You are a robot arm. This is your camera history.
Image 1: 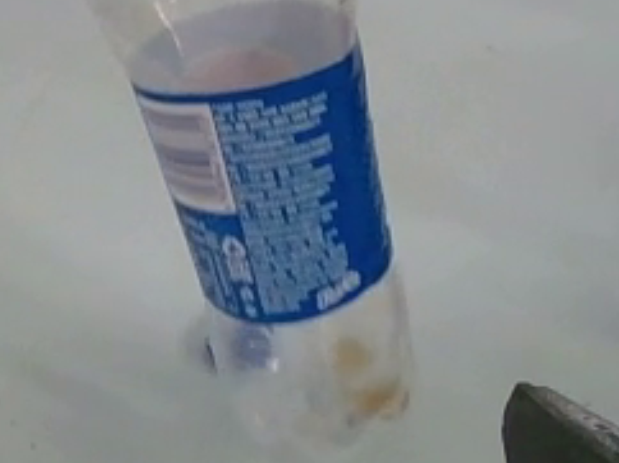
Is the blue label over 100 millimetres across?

Nope

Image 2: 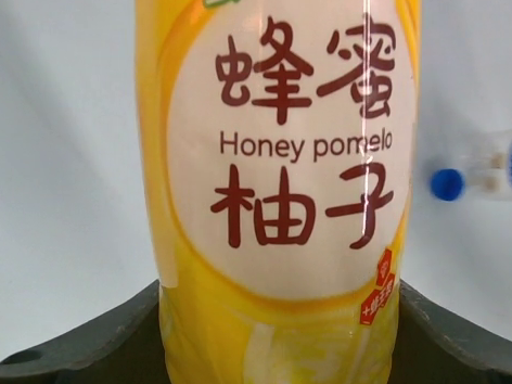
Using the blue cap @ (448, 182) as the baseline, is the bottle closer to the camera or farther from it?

closer

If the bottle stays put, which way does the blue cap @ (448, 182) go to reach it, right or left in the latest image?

left

